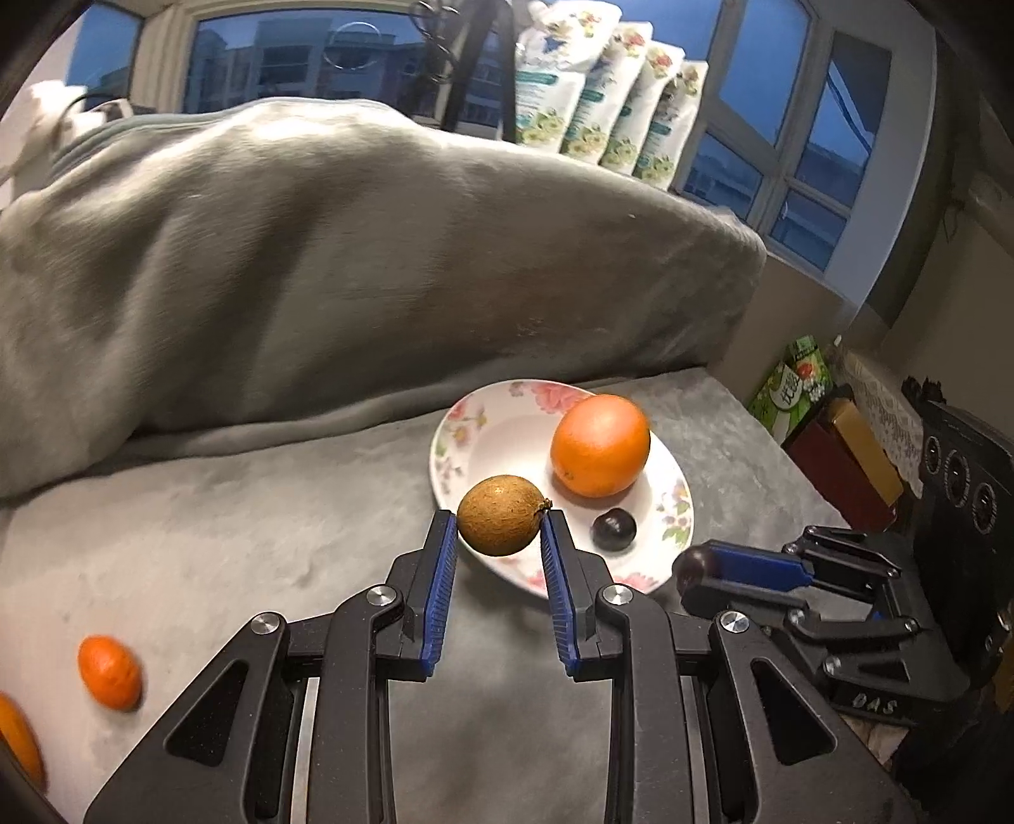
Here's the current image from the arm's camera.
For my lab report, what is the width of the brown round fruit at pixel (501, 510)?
2.7 centimetres
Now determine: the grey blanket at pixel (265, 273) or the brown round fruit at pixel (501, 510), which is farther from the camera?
The grey blanket
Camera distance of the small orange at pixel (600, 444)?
22.5 centimetres
